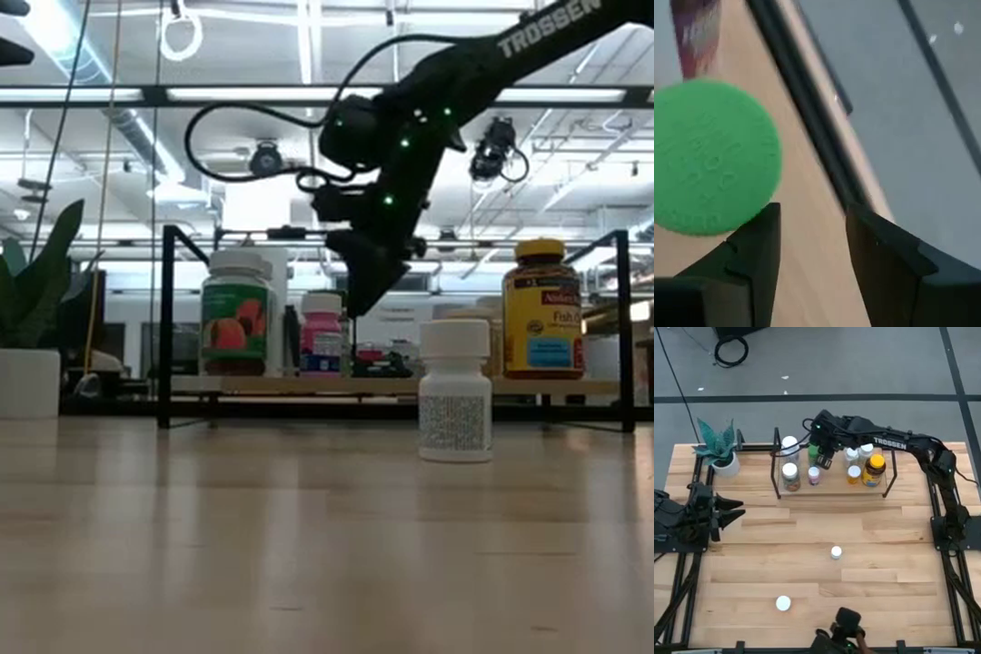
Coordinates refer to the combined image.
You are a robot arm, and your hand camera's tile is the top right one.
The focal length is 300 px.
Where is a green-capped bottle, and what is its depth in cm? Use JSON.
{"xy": [700, 158], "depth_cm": 8.2}
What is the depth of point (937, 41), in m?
1.329
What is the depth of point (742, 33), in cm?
18.9
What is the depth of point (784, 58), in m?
0.197
